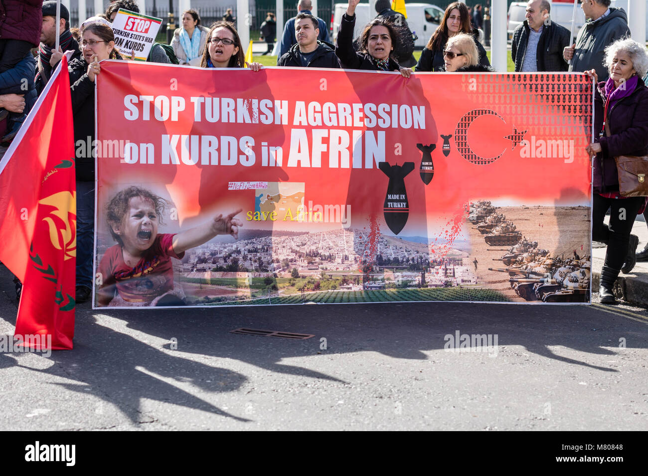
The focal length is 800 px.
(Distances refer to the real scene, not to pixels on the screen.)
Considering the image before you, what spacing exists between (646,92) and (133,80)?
160 inches

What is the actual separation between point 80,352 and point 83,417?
1.17m

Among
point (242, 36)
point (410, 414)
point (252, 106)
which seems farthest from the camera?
point (242, 36)

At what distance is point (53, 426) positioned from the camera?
3.85 m

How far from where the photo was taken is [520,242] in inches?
253

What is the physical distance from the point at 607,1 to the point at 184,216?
4769mm

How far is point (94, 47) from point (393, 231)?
278cm

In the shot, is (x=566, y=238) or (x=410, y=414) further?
(x=566, y=238)

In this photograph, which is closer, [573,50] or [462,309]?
[462,309]

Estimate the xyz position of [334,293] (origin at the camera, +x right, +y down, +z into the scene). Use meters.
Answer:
(0.08, 0.44, 6.29)

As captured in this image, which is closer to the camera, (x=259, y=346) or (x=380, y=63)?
(x=259, y=346)

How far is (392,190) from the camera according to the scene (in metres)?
6.34

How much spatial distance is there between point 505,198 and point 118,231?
3.04 metres

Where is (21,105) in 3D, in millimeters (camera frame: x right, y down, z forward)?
(-2528, -1107, 6645)

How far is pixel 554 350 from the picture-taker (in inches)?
206

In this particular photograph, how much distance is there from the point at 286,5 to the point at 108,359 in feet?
120

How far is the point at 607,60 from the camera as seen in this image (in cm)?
664

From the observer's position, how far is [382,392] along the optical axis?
437 cm

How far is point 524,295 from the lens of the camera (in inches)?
252

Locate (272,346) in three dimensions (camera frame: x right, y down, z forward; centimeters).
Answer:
(-34, 72, 524)

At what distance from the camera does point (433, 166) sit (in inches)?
251

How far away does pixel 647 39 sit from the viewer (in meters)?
27.8

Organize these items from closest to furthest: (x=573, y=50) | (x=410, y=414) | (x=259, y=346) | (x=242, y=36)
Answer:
(x=410, y=414), (x=259, y=346), (x=573, y=50), (x=242, y=36)
